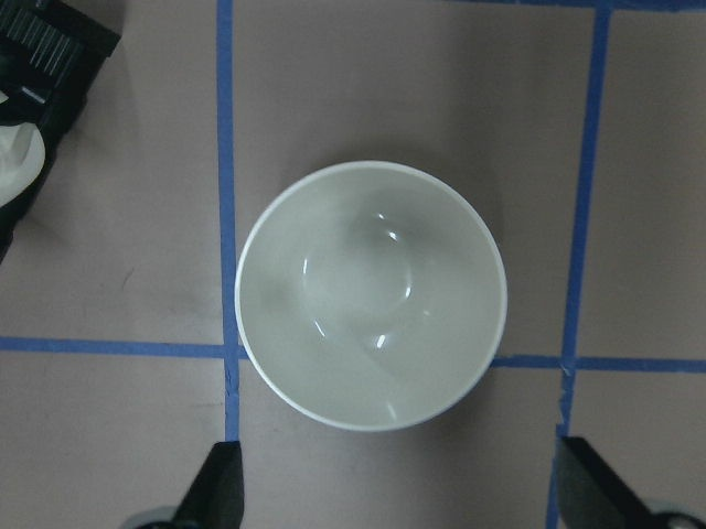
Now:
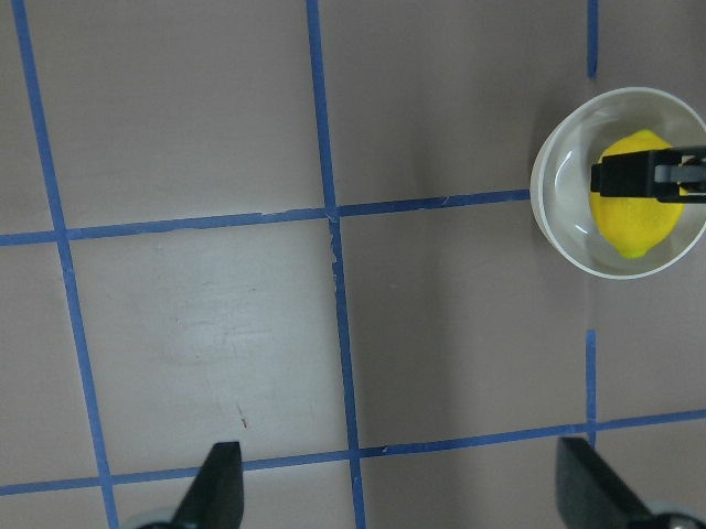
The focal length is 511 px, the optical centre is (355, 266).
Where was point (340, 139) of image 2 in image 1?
[597, 277]
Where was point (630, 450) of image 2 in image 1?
out of view
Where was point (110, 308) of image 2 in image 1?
[277, 444]
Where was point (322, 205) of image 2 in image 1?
[559, 354]
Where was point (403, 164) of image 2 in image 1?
[669, 316]
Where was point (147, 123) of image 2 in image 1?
[362, 234]
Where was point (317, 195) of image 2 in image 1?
[555, 343]
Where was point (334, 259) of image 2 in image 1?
[560, 419]
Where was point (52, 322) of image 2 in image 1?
[204, 453]
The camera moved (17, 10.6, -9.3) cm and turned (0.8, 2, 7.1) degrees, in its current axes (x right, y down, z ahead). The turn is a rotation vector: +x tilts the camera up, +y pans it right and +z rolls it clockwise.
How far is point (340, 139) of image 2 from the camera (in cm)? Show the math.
In image 1: (597, 277)
Lens distortion: small
Without the rotation = (597, 277) rotated by (-0.8, -2, -7.1) degrees = (575, 255)
Parallax in x = 575 - 340 = 235 px
Pixels from centre = 575 - 355 = 220 px
Depth = (focal length * move right - pixels from centre * move ahead) / parallax = (511 * 17 - 220 * (-9.3)) / 235 = (8687 - (-2046)) / 235 = 10733 / 235 = 45.7 cm
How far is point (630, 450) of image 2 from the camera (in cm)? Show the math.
In image 1: out of view, so can't triangulate
Depth by eye ≈ 52.6 cm
